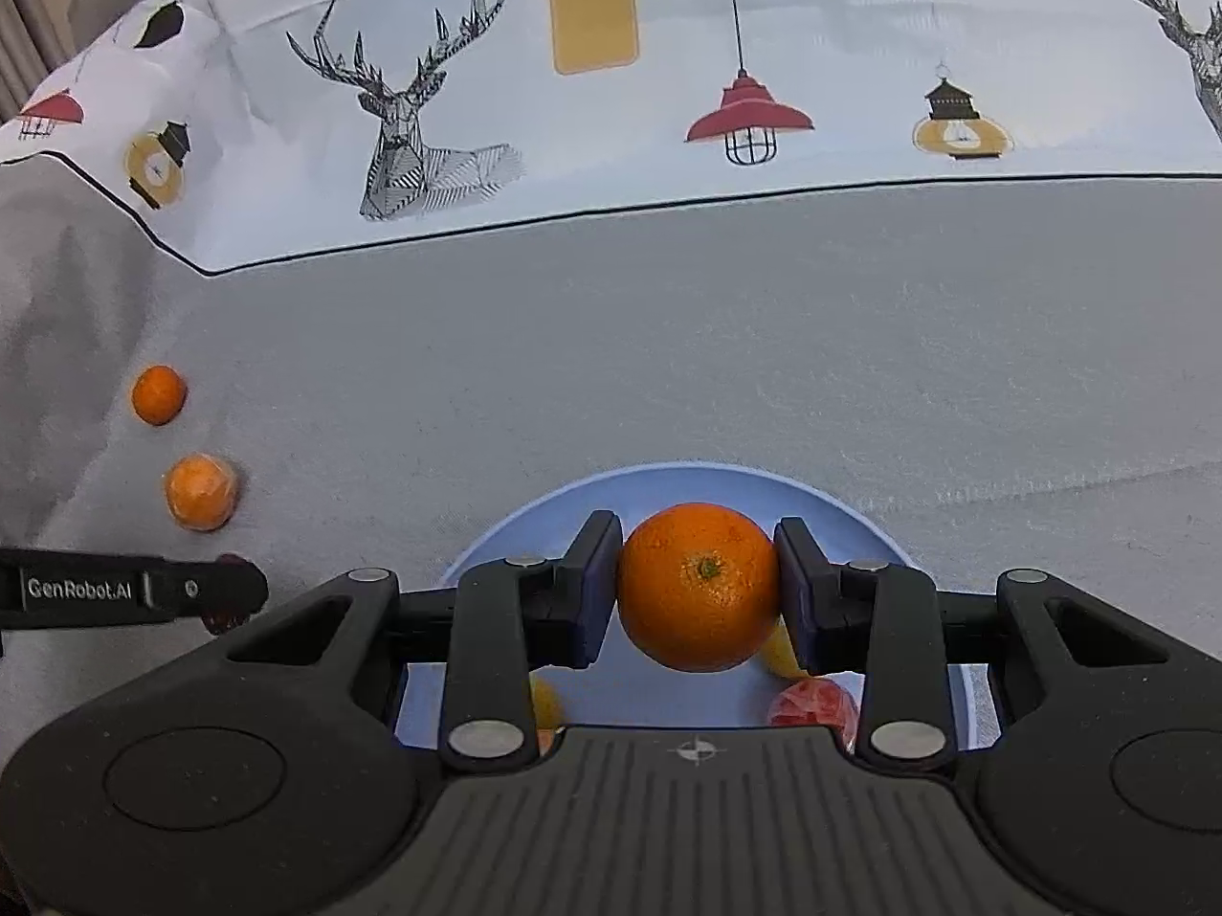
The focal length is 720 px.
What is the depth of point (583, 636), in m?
0.093
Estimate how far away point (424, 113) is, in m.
0.480
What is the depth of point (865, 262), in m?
0.368
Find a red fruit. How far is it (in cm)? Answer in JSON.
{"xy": [813, 701], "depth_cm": 20.5}
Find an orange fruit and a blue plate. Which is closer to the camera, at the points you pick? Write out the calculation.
Orange fruit: at (697, 580), depth: about 11.8 cm
Blue plate: at (622, 687), depth: about 23.9 cm
Depths: 11.8 < 23.9
Closer to the camera: orange fruit
